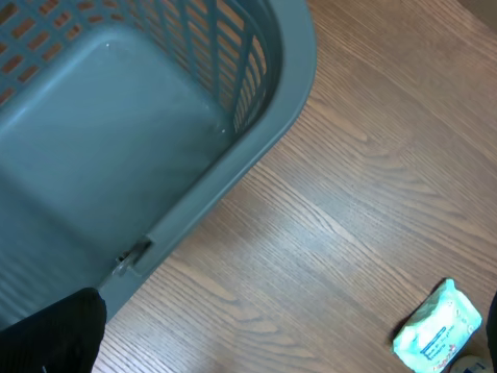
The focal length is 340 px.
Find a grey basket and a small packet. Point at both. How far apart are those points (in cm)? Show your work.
Grey basket: at (127, 98), depth ≈ 44.0 cm
Small packet: at (444, 322), depth ≈ 45.1 cm
Gap across the image ≈ 51.4 cm
Depth gap = 45.1 - 44.0 = 1.1 cm
Straight-line distance = sqrt(gap across the image^2 + depth gap^2) = sqrt(51.4^2 + 1.1^2) = 51.4 cm
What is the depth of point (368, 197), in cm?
47.4
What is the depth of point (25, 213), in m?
0.419
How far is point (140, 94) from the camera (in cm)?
44.2
